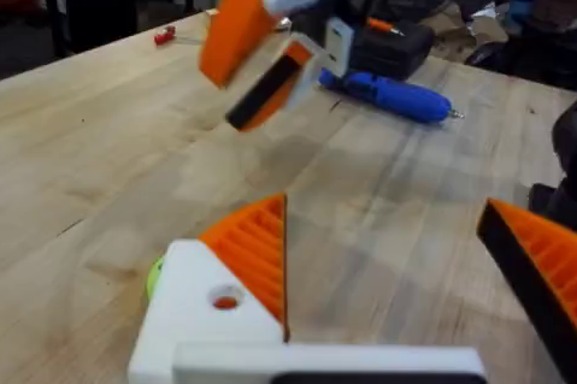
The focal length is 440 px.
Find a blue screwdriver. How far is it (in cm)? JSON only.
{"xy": [412, 101], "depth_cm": 63.2}
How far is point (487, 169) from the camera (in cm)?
56.2
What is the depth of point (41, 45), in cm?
293.6
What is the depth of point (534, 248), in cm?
14.3
